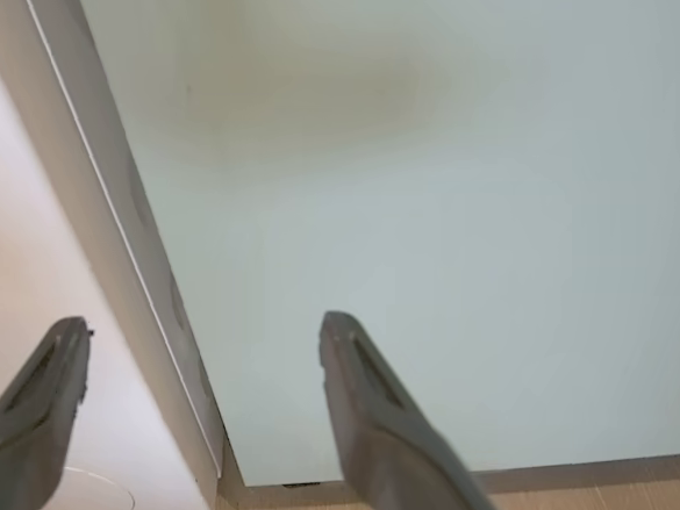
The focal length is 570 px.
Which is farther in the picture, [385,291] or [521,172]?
[385,291]

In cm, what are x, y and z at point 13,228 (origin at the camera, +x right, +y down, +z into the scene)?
(-15.4, -1.2, 24.4)

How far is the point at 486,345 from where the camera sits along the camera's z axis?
13.95 inches

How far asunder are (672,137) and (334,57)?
151mm

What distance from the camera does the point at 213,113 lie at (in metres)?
0.228

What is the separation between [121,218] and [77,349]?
19.2 cm

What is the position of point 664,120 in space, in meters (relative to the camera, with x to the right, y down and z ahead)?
(0.131, -0.056, 0.267)

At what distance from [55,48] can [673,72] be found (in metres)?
0.243

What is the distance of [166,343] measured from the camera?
0.336 metres

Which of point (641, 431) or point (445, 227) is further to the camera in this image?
point (641, 431)

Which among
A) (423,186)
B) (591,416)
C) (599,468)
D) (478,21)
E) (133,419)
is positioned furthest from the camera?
(599,468)

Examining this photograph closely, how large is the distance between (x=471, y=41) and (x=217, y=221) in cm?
12.9

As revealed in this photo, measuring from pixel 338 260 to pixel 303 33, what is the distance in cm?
11.9

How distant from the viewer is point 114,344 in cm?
30.8

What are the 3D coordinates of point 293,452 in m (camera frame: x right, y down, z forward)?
(-0.034, 0.142, 0.414)

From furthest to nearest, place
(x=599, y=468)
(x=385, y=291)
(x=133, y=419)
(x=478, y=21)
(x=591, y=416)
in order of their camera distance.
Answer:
(x=599, y=468), (x=591, y=416), (x=133, y=419), (x=385, y=291), (x=478, y=21)

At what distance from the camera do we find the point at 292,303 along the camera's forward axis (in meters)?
0.311

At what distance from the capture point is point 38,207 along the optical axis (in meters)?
0.238

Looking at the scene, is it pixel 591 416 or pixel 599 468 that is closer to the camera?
pixel 591 416

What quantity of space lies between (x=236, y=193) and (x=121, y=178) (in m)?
0.055

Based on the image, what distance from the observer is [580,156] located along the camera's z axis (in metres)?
0.273

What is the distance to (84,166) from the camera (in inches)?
9.49

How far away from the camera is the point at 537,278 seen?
0.321 metres
